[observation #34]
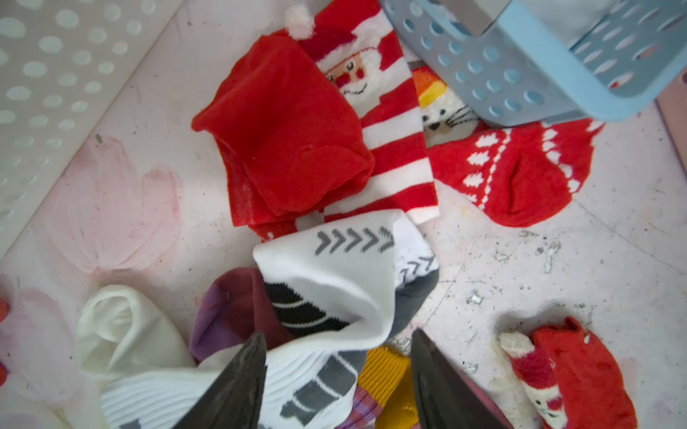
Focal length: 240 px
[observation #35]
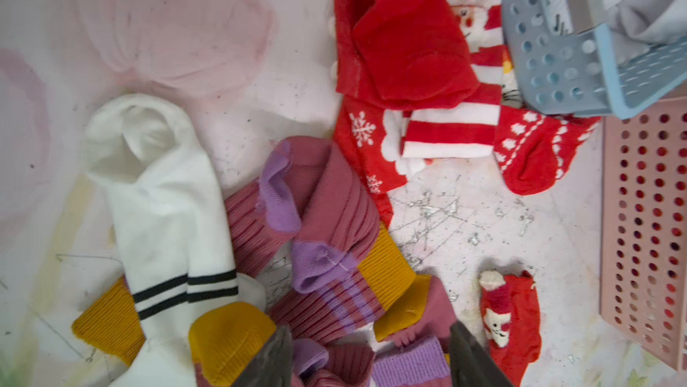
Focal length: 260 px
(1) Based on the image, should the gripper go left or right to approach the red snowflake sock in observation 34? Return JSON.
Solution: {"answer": "right"}
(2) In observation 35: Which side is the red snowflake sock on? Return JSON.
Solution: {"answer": "right"}
